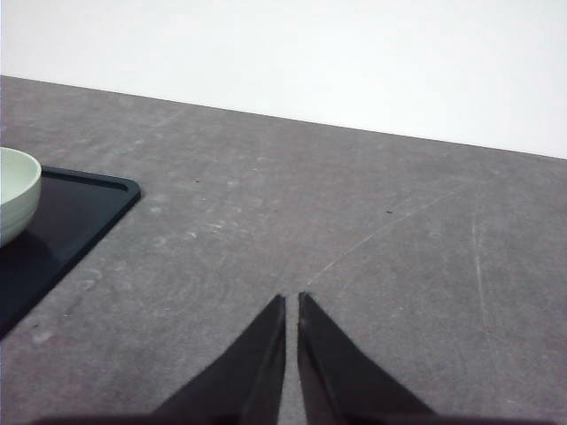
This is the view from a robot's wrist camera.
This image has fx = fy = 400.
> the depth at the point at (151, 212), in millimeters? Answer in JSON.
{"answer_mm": 406}
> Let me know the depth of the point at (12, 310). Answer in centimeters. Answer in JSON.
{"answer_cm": 27}
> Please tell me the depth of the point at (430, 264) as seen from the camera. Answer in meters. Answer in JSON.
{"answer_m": 0.38}
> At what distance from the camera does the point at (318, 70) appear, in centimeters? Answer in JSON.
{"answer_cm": 68}
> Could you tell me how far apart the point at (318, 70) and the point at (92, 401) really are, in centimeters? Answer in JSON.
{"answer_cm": 59}
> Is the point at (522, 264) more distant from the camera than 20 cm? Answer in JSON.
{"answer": true}
